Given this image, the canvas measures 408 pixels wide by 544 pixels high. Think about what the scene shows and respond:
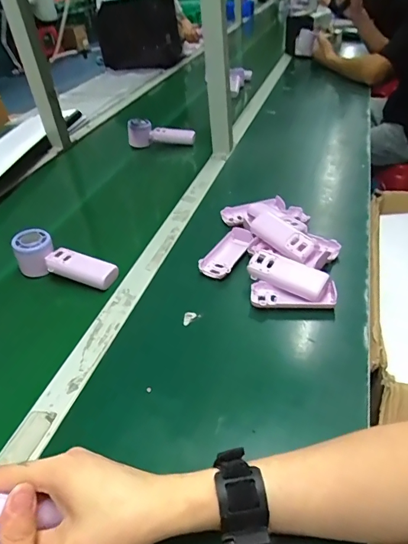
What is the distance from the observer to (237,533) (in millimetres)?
291

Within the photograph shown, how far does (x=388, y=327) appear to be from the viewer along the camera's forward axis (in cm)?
90.9

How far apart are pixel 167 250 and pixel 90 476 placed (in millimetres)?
401

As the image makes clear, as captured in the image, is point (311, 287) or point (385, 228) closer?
point (311, 287)

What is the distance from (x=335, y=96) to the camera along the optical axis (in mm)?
1200

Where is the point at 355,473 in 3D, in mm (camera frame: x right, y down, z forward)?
(110, 147, 298)

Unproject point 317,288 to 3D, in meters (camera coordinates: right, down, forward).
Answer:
(0.145, 0.022, 0.524)

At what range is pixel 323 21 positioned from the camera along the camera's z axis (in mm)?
1730

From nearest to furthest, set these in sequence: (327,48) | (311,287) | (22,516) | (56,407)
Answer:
(22,516), (56,407), (311,287), (327,48)

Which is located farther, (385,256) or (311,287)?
(385,256)

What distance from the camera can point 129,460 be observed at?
0.393 m

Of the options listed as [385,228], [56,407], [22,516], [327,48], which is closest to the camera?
[22,516]

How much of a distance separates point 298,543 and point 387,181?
4.558 ft

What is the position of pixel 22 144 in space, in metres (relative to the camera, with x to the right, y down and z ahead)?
(-0.447, -0.315, 1.012)

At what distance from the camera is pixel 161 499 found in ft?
0.944

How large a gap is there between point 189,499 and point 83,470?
7.8 centimetres

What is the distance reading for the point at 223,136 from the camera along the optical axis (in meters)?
0.896

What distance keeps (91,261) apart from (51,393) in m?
0.212

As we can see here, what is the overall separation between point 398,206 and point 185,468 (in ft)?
1.962

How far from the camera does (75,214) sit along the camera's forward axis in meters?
1.200

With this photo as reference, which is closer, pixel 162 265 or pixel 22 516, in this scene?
pixel 22 516

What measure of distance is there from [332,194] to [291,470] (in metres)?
0.534

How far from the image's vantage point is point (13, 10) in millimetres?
851
